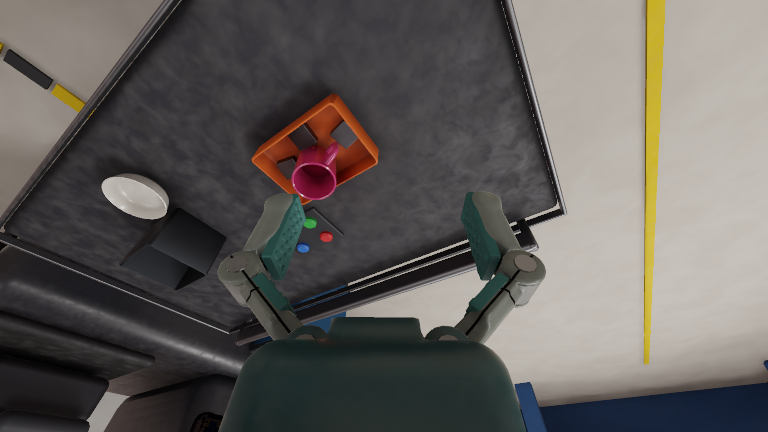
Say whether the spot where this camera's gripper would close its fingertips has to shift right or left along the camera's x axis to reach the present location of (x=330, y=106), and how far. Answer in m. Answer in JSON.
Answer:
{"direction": "left", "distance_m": 0.102}

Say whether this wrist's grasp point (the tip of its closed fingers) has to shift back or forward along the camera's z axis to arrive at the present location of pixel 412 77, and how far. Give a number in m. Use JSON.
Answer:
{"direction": "forward", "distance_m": 0.371}

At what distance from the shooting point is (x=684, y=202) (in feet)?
6.115

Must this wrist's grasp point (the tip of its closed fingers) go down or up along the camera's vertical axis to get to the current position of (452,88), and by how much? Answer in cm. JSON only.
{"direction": "up", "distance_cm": 23.0}

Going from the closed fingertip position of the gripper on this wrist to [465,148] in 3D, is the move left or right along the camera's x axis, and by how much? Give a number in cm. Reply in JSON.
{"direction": "right", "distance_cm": 17.7}

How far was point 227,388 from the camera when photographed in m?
1.740

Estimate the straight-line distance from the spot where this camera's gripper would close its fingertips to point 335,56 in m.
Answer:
0.448

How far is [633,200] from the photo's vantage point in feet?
6.092

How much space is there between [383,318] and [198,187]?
0.765m

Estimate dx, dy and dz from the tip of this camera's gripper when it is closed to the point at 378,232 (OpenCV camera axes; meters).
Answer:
(-0.015, 0.052, 0.659)

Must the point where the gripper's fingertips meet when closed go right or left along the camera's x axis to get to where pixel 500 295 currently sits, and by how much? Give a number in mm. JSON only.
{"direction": "right", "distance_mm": 34}

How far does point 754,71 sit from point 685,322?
3.113 metres

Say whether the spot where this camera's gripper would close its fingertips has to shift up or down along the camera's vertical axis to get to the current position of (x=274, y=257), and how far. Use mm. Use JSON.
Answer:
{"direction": "down", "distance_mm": 19}

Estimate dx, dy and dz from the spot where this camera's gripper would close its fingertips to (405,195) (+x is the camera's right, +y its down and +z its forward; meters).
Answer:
(0.054, -0.046, 0.562)

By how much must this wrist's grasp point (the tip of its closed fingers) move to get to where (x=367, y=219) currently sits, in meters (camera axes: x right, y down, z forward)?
(-0.044, 0.014, 0.623)

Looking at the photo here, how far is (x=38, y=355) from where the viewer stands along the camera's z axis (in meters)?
1.400

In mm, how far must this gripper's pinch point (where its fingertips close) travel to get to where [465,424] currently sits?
85

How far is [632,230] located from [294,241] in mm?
2735

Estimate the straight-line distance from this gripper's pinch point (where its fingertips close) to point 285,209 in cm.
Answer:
4.0

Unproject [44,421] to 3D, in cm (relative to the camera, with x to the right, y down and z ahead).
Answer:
(-148.7, 90.0, 119.6)
